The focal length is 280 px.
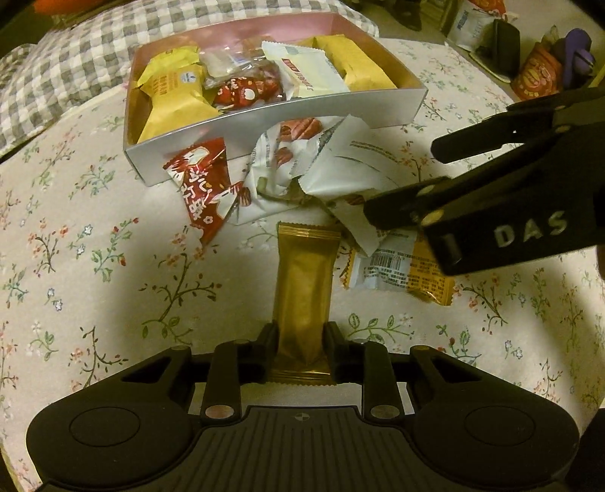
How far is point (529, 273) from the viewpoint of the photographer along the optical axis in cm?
19.9

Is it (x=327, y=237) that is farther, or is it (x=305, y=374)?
(x=327, y=237)

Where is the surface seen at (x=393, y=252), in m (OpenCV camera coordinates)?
(0.059, -0.006, 0.178)

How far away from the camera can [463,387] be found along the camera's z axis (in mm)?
62

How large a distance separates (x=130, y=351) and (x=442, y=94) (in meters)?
0.42

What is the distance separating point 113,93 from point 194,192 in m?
0.23

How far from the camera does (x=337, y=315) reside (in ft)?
0.58

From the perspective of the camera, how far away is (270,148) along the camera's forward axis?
0.17 m

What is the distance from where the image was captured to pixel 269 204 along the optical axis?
0.18 metres

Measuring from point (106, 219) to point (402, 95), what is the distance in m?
0.27

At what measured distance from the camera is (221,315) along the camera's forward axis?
6.70 inches

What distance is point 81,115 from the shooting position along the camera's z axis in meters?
0.22

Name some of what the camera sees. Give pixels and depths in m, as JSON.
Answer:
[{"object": "red candy packet", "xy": [204, 189], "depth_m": 0.167}, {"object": "crumpled white wrapper", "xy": [333, 170], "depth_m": 0.149}, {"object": "long gold snack bar", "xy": [304, 288], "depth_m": 0.164}, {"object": "orange packet", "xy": [408, 271], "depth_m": 0.172}]

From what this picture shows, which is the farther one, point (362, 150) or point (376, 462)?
point (362, 150)

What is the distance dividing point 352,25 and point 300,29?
73mm

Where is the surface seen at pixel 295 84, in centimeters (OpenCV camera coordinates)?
(-0.6, -13.6, 18.7)

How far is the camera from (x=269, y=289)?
18.0 cm

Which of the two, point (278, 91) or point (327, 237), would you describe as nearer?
point (327, 237)
